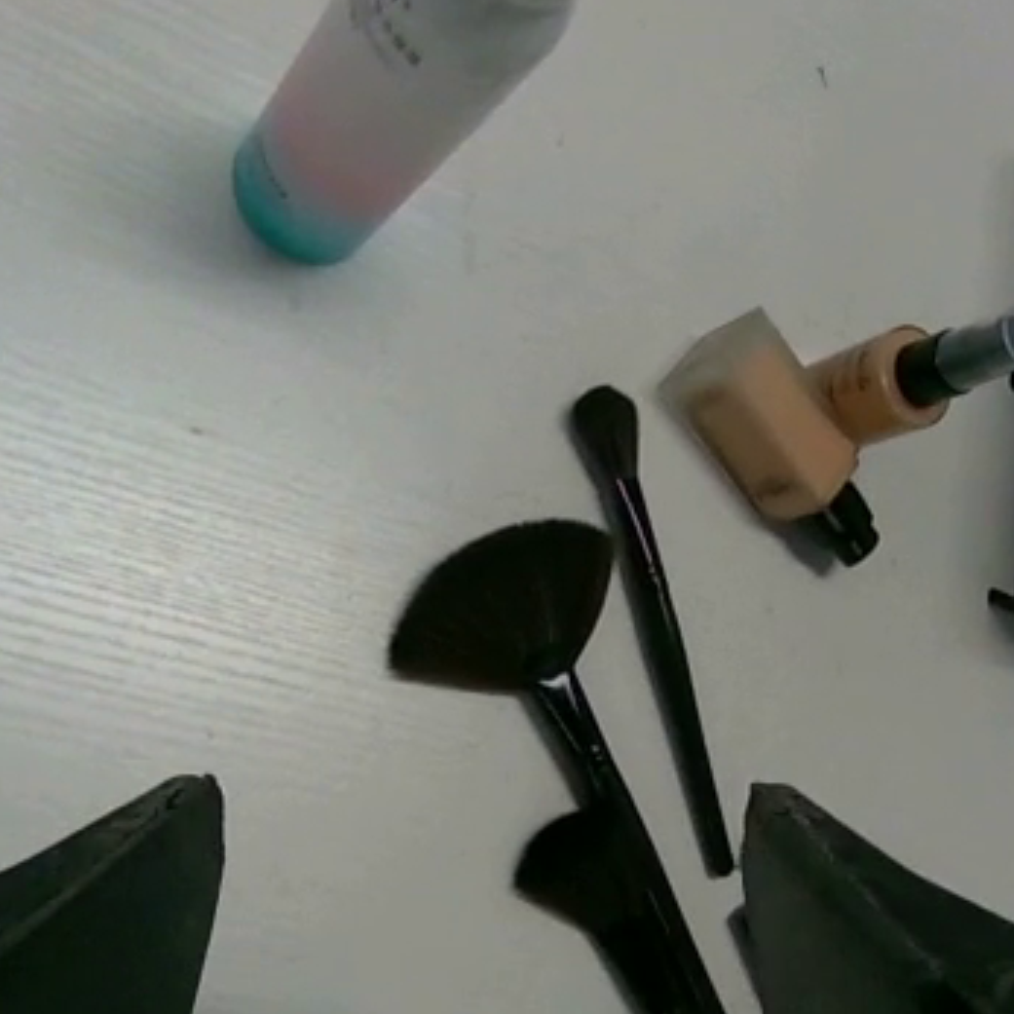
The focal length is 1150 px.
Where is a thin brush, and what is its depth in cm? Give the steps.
Pixel: (603, 419)
Edges: (597, 390), (692, 824)
Apparent size = sqrt((692 - 597)^2 + (824 - 390)^2) = 444 px
Physical size: about 15.1 cm
Distance = focal length * physical size / apparent size = 1150 * 15.1 / 444 = 39.1 cm
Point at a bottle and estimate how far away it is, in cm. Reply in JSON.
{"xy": [419, 51], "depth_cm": 24.6}
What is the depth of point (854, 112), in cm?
47.0
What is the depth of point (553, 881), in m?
0.362
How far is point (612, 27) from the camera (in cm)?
40.9
